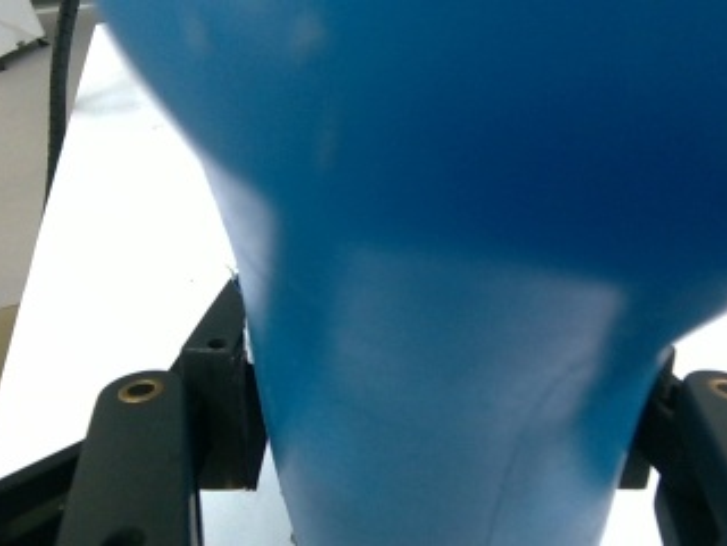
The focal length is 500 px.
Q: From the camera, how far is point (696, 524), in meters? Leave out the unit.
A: 0.06
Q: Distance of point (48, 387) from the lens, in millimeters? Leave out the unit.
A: 183
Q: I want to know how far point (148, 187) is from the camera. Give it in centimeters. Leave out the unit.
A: 28
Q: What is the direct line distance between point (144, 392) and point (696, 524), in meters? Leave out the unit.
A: 0.08
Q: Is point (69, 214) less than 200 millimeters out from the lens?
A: no
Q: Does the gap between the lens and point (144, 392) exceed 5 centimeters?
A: yes
